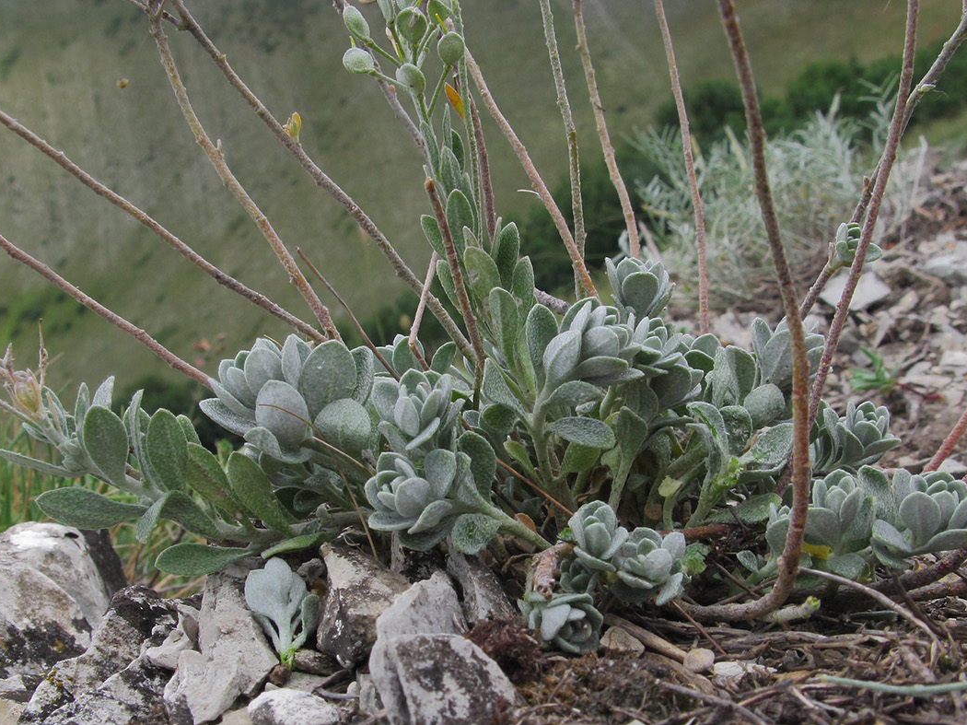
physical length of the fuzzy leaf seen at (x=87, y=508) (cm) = 2.3
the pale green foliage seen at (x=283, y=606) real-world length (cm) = 2.2
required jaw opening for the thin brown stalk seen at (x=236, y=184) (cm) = 0.3
